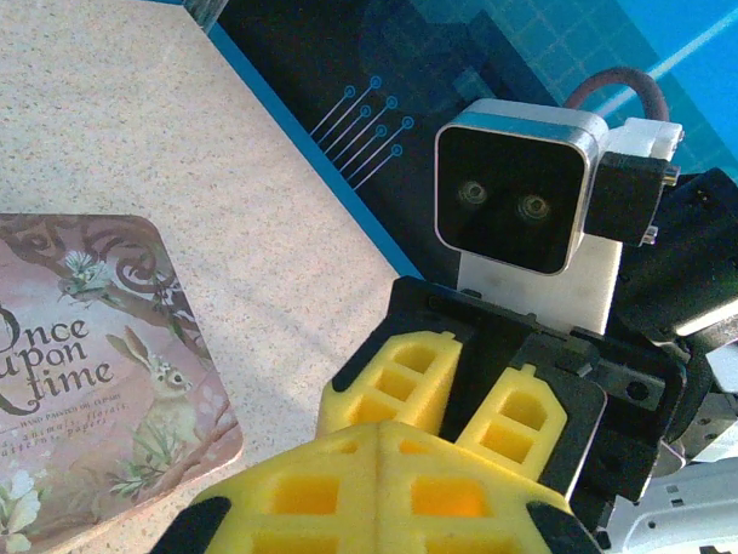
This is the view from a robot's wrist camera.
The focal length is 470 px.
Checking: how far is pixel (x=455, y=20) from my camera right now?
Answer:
Pixel (x=455, y=20) sits 60.6 cm from the camera.
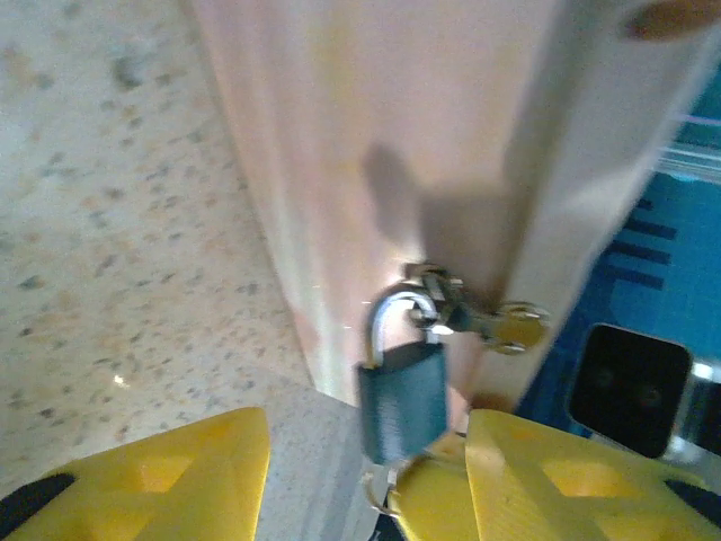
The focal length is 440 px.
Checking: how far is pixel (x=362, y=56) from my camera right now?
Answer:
Pixel (x=362, y=56) sits 7.8 cm from the camera.
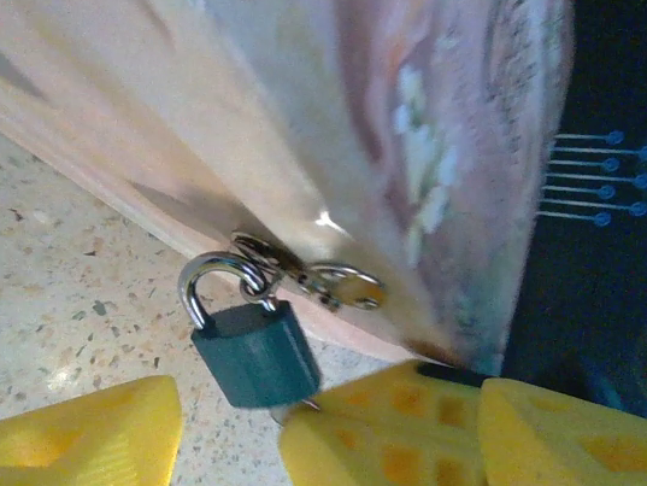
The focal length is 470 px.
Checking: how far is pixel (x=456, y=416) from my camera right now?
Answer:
Pixel (x=456, y=416) sits 12.6 cm from the camera.
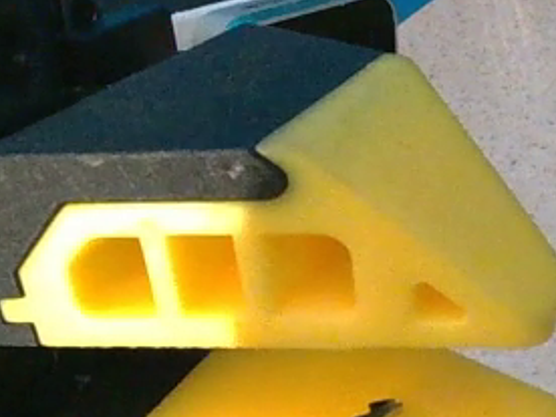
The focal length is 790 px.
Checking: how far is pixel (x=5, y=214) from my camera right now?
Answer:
Pixel (x=5, y=214) sits 8.9 cm from the camera.
